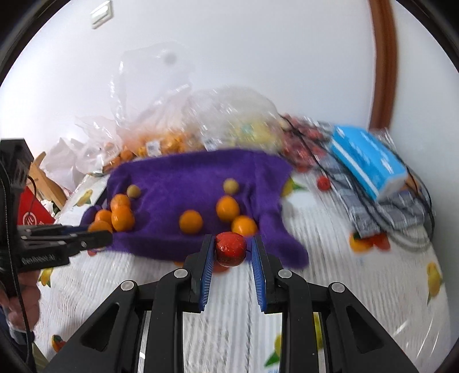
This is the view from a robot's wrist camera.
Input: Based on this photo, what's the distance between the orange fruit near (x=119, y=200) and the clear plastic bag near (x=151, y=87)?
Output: roughly 23 cm
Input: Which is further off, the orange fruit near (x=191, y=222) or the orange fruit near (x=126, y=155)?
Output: the orange fruit near (x=126, y=155)
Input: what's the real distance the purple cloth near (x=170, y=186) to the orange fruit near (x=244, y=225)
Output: roughly 19 cm
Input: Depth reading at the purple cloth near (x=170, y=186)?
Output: roughly 33 cm
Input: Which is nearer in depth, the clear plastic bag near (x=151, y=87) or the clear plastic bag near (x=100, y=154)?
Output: the clear plastic bag near (x=151, y=87)
